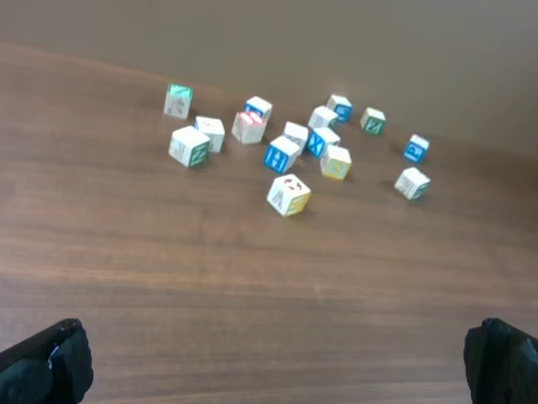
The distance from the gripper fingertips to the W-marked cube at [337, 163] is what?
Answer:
Looks like 0.429 m.
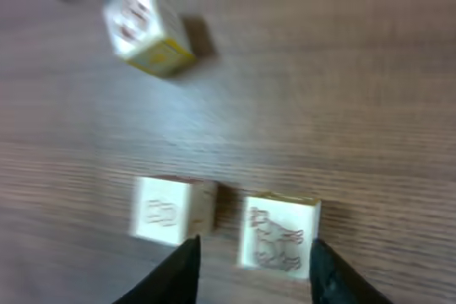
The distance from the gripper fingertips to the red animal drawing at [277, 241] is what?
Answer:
Looks like 0.020 m.
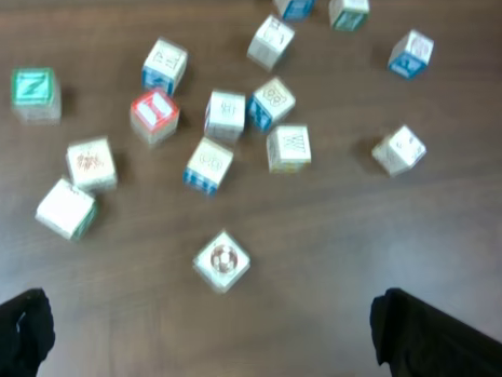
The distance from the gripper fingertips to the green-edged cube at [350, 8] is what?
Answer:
Looks like 0.373 m.
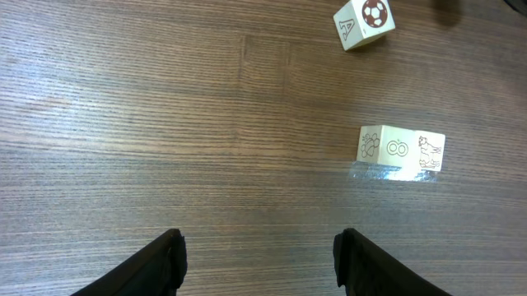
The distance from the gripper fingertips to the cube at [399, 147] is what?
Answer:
Looks like 0.155 m.
